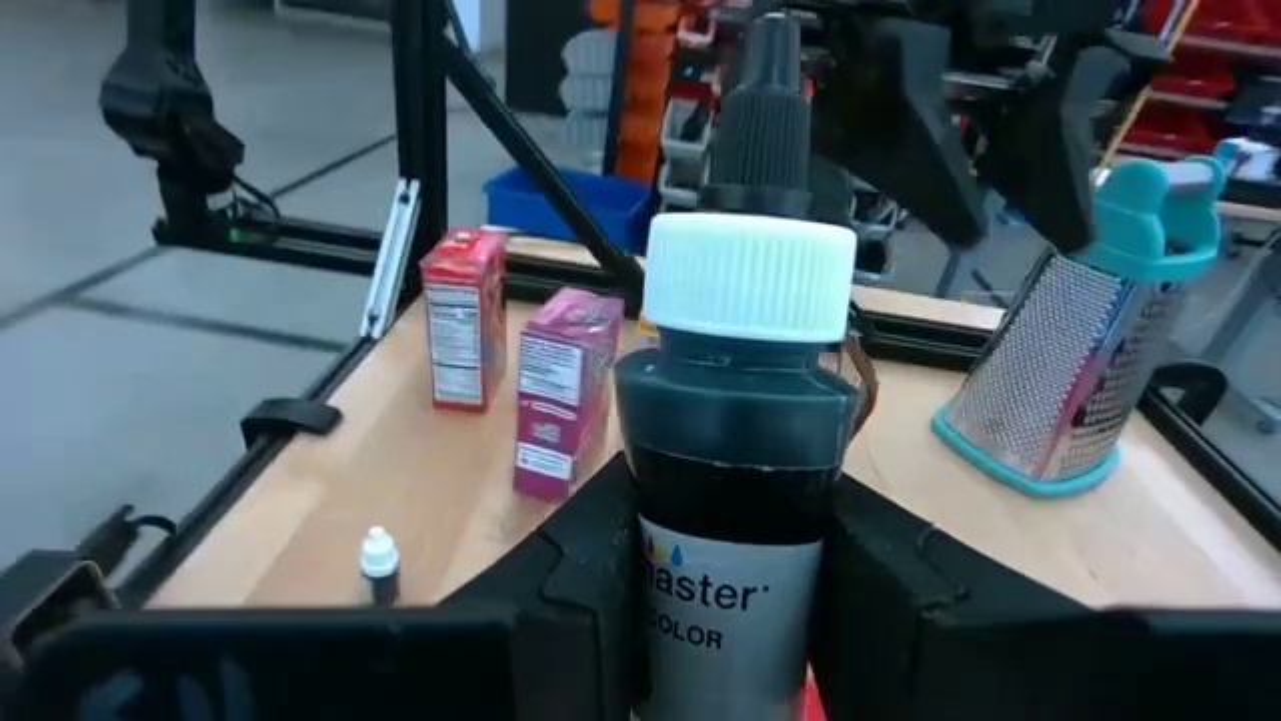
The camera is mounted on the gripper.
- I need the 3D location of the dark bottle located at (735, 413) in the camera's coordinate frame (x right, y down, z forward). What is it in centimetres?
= [1.1, 0.6, 7.5]
